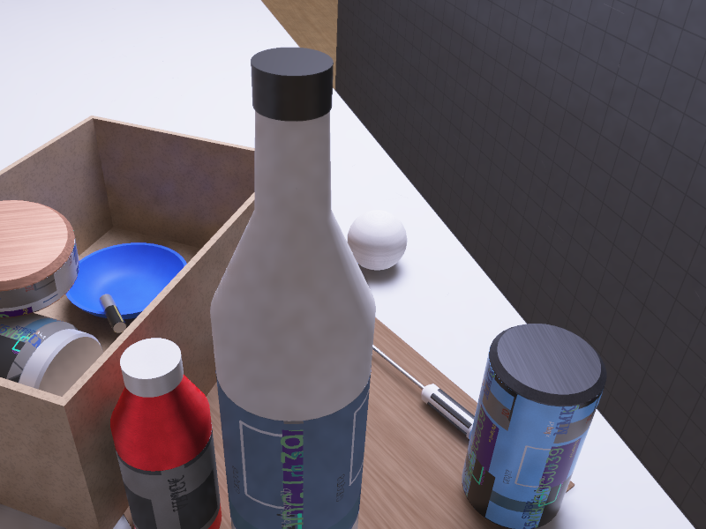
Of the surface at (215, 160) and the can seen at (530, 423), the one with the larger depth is the surface at (215, 160).
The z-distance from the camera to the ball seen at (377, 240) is 24.6 in.
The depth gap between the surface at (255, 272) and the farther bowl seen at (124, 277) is 13.3 in.
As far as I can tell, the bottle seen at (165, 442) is 14.0 in from the camera.
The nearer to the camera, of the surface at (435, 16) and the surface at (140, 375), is the surface at (140, 375).
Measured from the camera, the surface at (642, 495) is 18.4 in away.
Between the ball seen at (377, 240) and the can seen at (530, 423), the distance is 11.0 in.
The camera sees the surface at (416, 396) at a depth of 20.8 in.
